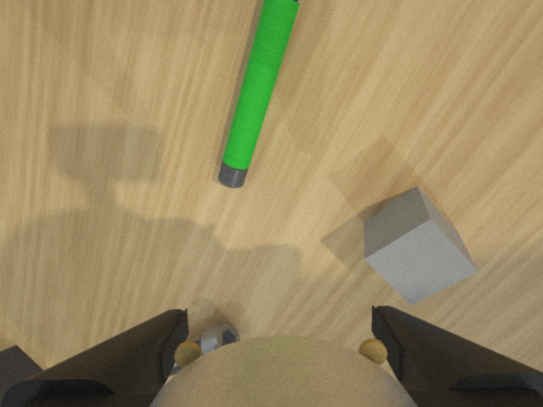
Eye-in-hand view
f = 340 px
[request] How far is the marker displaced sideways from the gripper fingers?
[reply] Roughly 0.9 cm left.
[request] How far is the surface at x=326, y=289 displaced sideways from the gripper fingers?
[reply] Roughly 2.7 cm right.
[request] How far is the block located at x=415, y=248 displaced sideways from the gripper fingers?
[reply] Roughly 5.4 cm right.
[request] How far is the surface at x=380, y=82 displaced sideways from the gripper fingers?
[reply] Roughly 4.1 cm right.
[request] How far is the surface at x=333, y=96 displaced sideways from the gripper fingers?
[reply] Roughly 2.3 cm right.
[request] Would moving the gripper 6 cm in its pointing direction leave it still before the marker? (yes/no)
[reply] no
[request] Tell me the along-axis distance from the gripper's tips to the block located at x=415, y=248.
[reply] Approximately 1.8 cm.
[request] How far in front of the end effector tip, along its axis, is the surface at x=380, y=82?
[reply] 3.2 cm along the approach axis.
